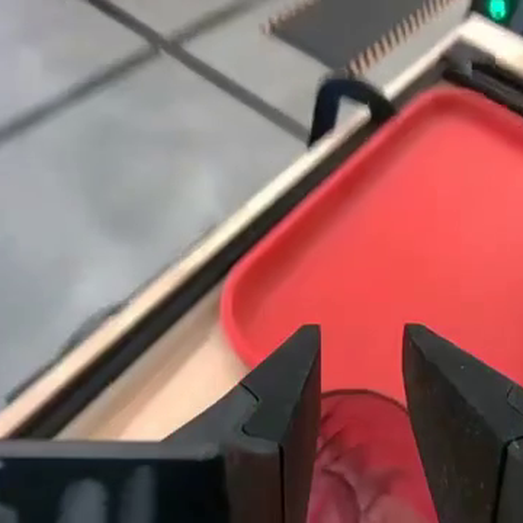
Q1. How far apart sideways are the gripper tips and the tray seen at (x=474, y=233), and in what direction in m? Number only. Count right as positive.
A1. 0.151

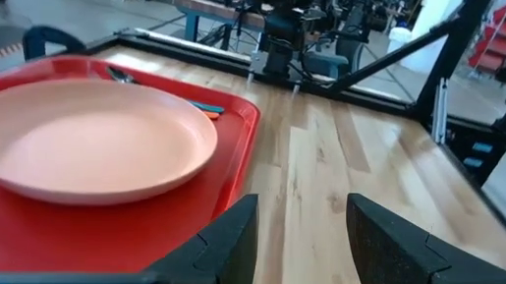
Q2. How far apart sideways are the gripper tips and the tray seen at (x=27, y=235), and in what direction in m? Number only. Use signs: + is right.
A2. -0.216

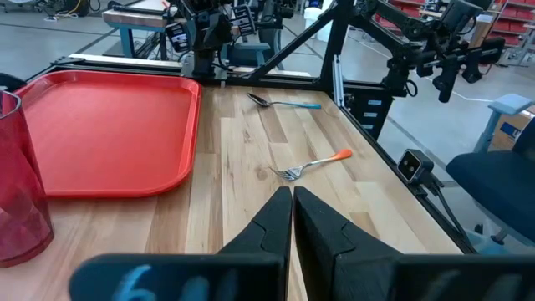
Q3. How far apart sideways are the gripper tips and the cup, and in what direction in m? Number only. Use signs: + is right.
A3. -0.255

